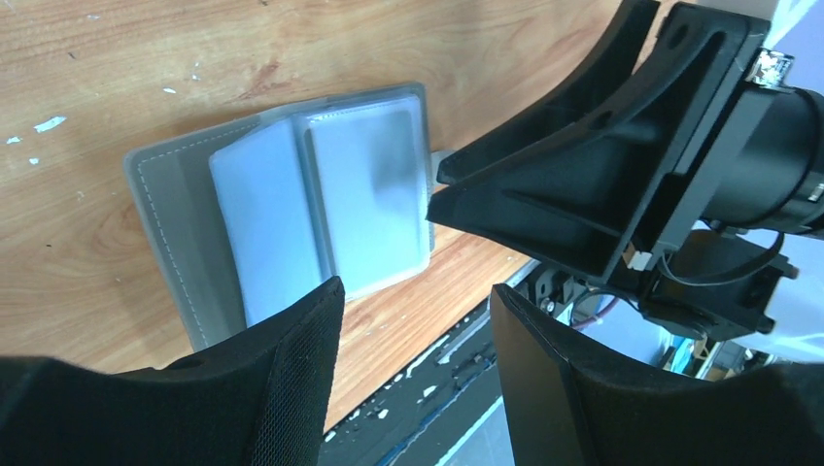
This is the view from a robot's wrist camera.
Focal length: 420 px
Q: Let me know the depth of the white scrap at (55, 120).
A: ~138 millimetres
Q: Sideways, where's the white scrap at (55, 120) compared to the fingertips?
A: 121 millimetres to the left
